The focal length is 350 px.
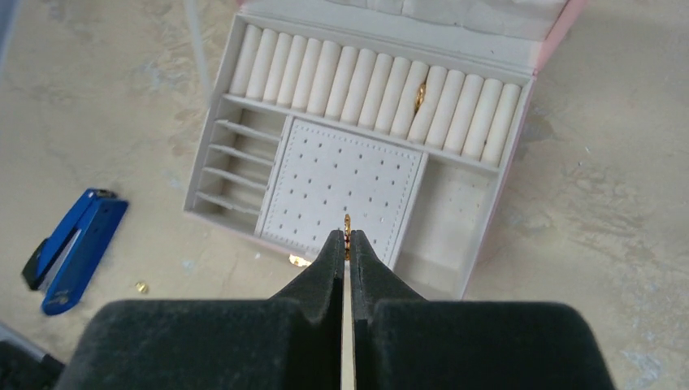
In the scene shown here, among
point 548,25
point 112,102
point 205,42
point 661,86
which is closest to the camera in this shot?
point 548,25

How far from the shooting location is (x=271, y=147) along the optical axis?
0.289 metres

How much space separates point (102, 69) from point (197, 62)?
0.408ft

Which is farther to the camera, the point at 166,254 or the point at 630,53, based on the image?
the point at 166,254

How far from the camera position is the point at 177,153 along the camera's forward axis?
0.380 m

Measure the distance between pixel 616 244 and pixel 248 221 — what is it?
30.5 centimetres

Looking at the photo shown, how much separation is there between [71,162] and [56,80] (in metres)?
0.100

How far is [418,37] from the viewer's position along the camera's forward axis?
0.243 meters

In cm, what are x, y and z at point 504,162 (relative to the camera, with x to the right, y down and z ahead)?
(10.2, -2.6, 23.4)

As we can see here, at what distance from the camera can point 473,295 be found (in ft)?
1.032

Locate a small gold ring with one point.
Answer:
(346,221)

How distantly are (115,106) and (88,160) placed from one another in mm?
72

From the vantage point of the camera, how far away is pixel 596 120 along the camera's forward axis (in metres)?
0.291

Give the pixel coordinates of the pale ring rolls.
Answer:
[325,73]

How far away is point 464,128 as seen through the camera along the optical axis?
250 mm

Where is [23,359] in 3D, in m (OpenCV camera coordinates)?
(-0.395, 0.192, 0.422)

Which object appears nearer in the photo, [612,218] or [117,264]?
[612,218]

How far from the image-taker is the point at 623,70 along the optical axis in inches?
11.29

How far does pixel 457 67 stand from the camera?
0.246 meters
